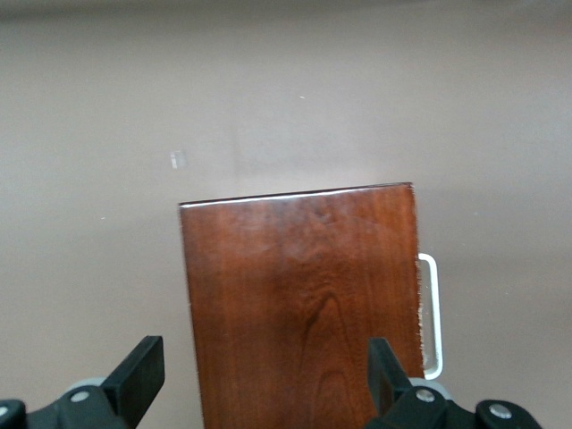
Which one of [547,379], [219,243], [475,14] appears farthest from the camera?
[547,379]

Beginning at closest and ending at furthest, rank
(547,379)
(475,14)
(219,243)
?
(219,243) → (475,14) → (547,379)

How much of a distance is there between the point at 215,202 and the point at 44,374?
0.50 m

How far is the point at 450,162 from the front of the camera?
57.8 centimetres

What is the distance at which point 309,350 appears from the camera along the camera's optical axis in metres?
0.38

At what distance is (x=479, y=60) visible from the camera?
1.862 feet

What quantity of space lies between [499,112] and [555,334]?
39.7 cm

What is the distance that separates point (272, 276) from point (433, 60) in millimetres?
454

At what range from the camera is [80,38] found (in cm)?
56.3

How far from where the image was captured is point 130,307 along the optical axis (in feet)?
1.93

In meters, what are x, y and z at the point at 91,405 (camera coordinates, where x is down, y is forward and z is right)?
(0.056, 0.103, -0.059)

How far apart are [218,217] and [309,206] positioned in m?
0.10

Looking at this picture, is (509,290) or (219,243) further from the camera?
(509,290)

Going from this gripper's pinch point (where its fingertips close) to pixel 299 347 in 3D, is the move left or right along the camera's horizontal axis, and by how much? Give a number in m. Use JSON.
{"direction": "right", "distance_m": 0.023}

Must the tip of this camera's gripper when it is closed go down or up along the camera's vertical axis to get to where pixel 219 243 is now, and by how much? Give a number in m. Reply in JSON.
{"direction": "up", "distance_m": 0.035}

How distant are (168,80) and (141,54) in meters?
0.06

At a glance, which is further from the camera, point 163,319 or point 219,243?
point 163,319

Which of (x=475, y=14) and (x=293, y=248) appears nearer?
(x=293, y=248)

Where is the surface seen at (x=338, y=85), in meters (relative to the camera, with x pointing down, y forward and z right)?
(-0.219, 0.569, 0.082)

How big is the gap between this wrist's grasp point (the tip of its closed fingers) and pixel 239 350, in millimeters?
240

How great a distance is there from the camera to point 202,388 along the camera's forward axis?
1.272 feet

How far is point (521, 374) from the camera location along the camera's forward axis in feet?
1.97

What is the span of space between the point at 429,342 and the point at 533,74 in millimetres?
470

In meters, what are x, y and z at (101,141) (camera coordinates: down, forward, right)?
(-0.128, 0.572, -0.312)

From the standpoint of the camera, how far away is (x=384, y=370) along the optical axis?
12.1 cm

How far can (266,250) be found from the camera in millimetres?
377

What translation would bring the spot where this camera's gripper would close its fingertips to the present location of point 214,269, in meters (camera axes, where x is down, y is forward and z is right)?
(-0.006, 0.214, -0.070)
